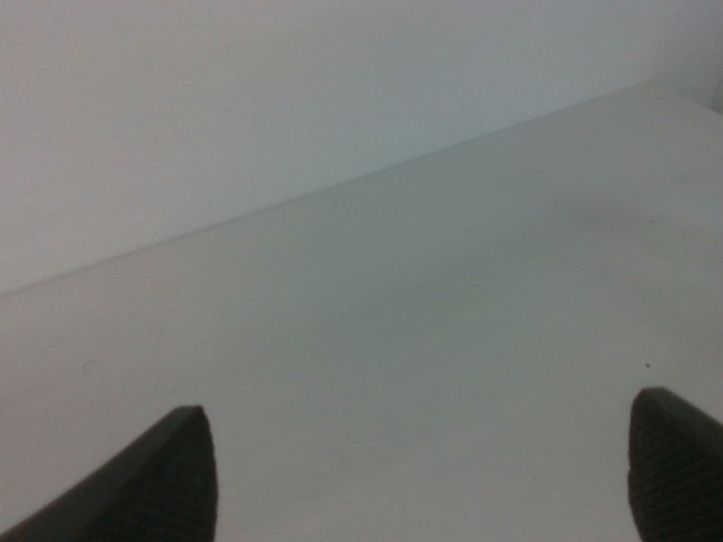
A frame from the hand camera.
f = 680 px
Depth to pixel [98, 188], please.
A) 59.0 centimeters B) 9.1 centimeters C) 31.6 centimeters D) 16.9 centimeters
A)
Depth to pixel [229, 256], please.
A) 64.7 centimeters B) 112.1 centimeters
A)
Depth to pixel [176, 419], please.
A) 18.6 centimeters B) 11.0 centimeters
B)
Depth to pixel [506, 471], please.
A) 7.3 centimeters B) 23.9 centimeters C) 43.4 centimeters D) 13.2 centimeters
C)
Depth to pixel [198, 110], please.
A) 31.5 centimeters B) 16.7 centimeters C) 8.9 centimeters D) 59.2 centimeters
D)
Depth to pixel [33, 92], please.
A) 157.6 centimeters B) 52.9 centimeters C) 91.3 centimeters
B)
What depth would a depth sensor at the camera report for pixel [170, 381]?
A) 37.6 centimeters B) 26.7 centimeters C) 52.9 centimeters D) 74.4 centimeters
C)
